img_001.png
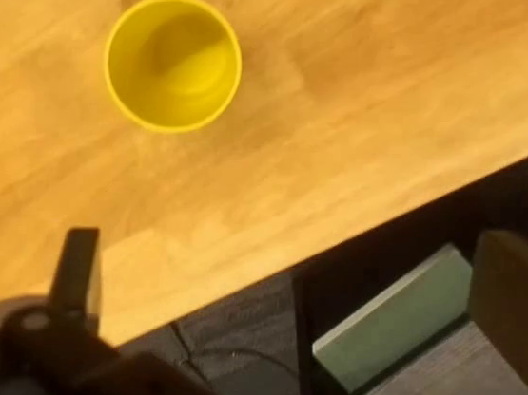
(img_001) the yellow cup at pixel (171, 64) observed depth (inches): 18.4
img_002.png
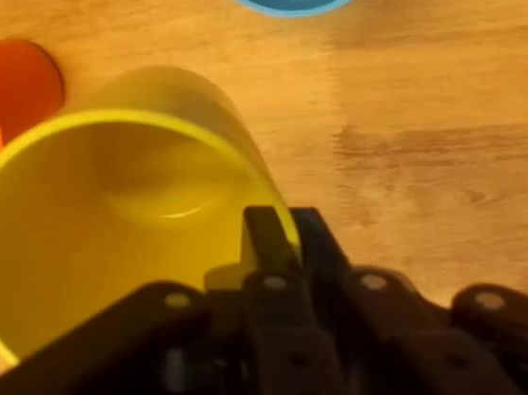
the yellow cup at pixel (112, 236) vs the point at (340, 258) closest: point at (340, 258)
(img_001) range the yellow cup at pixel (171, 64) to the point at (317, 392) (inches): 21.6
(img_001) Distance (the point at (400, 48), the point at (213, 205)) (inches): 6.4
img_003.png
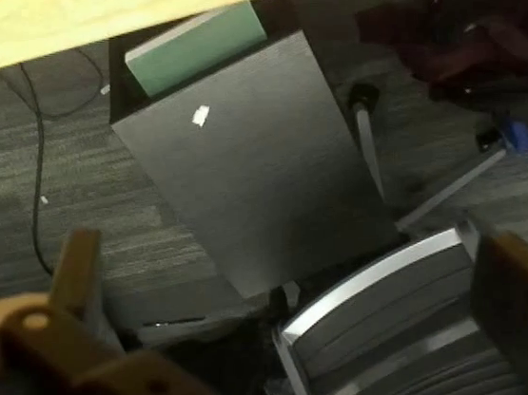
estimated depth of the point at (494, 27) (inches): 50.3
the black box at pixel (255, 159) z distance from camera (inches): 45.4
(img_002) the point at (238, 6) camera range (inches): 13.8
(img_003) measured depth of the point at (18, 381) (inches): 4.2
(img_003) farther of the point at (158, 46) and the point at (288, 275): point at (288, 275)
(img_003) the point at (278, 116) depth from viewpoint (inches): 43.3
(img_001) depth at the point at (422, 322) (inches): 33.8
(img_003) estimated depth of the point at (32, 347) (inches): 4.1
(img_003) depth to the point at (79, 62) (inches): 58.0
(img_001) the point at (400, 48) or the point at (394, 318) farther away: point at (394, 318)
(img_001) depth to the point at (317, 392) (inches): 34.9
